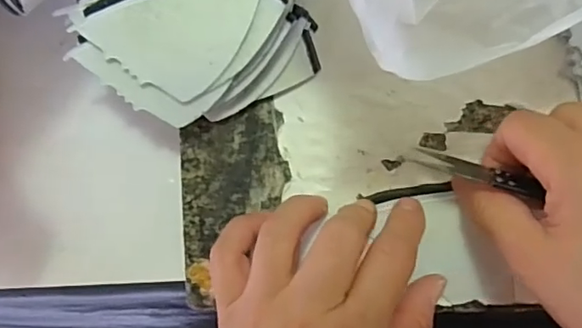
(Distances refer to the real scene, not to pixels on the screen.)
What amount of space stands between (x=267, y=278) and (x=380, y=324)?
0.170 feet

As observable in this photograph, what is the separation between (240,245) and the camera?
0.884 ft

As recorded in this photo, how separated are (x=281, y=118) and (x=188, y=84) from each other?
54mm

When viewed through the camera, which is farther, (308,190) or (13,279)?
(13,279)

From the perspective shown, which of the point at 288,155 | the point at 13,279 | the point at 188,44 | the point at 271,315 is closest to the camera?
the point at 271,315

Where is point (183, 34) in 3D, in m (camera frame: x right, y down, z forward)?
(-0.053, -0.064, 0.268)

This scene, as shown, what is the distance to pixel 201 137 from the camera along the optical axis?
301mm

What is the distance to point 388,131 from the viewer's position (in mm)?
288

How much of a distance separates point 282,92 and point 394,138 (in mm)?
65

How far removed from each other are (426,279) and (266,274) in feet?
0.281

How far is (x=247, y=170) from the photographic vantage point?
29.9 centimetres

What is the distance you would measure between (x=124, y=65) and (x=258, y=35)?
71 millimetres

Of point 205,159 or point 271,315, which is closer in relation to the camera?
point 271,315

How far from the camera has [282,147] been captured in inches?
11.63

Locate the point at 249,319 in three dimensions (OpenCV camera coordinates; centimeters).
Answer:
(-1.9, 6.9, 24.7)

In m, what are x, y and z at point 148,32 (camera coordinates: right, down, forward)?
(-0.072, -0.066, 0.272)

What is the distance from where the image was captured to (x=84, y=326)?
451mm

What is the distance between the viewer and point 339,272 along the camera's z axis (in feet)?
0.782

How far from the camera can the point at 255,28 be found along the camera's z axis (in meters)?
0.261

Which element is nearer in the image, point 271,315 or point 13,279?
point 271,315

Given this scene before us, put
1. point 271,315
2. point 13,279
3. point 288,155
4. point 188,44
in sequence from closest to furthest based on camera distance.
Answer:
point 271,315
point 188,44
point 288,155
point 13,279

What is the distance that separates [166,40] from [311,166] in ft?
0.324

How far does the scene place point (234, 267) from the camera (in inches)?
10.45
